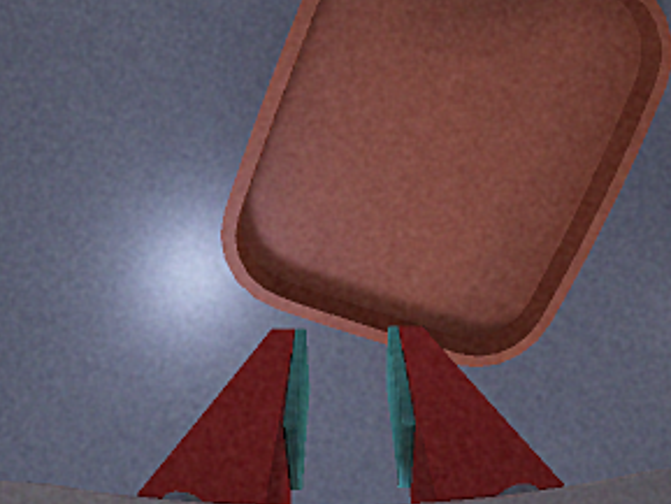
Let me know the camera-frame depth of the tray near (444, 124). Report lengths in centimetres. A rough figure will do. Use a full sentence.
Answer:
The camera sees the tray near (444, 124) at a depth of 20 centimetres.
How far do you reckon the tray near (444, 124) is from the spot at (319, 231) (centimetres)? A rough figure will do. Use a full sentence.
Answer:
From the tray near (444, 124) to the spot at (319, 231) it is 6 centimetres.
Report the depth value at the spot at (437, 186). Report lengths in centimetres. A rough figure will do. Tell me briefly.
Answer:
The depth of the spot at (437, 186) is 21 centimetres.
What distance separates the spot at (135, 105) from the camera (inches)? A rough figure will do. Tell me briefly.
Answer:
The depth of the spot at (135, 105) is 8 inches.
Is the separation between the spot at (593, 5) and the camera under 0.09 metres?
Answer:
no
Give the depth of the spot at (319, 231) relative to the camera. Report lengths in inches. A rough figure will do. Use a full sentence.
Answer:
The spot at (319, 231) lies at roughly 8 inches from the camera.
